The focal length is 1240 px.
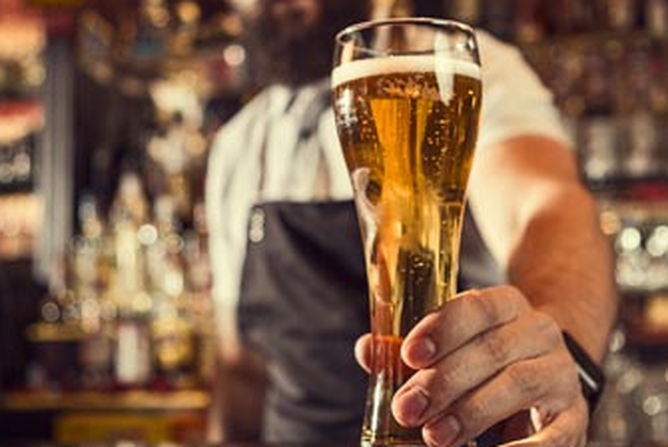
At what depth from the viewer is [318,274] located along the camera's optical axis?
177 centimetres

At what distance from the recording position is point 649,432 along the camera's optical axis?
130 inches

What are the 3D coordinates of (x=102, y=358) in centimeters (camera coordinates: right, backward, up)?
(-67, -368, -39)

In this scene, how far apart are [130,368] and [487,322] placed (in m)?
2.98

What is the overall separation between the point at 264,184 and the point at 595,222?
0.72 meters

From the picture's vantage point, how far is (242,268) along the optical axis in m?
1.91

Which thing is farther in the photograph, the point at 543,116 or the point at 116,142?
the point at 116,142

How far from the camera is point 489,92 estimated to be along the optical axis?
1.69 metres

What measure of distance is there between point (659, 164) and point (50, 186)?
1.88m

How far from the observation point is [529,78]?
1.73 m

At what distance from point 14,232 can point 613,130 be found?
217 centimetres

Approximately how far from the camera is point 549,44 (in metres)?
3.71

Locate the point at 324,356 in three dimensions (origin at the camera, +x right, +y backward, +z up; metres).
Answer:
(-0.01, -1.74, -0.18)

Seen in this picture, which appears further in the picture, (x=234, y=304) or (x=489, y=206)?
(x=234, y=304)

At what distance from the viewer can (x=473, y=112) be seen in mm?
800

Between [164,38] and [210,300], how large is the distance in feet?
3.02

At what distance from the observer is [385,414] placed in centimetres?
77

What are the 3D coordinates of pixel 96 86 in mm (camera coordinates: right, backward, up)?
(-789, -4151, 455)

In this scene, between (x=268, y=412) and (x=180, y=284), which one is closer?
(x=268, y=412)

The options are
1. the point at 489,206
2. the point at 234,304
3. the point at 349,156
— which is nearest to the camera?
the point at 349,156

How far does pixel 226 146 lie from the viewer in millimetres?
2160

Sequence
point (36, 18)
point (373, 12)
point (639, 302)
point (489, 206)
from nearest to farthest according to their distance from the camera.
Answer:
point (489, 206)
point (373, 12)
point (639, 302)
point (36, 18)

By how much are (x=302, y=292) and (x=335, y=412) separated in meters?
0.18
